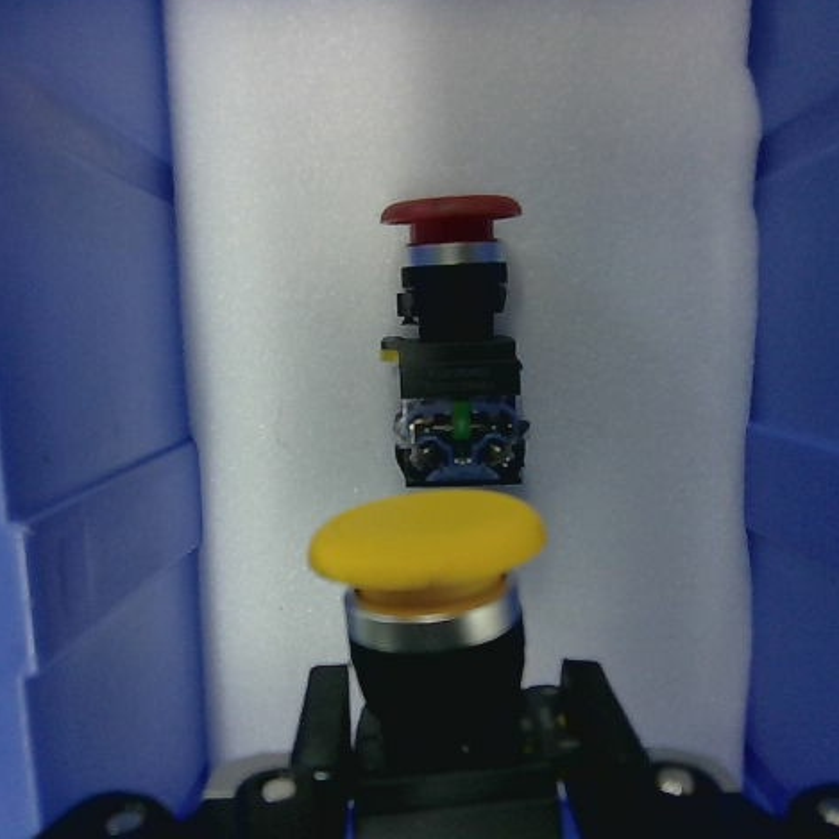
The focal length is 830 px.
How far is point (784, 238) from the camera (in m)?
0.225
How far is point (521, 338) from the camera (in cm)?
24.9
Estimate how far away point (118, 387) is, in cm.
20.6
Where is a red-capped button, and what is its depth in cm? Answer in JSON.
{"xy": [458, 217], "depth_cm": 21.4}
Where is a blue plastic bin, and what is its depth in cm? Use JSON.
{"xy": [33, 88], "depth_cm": 16.8}
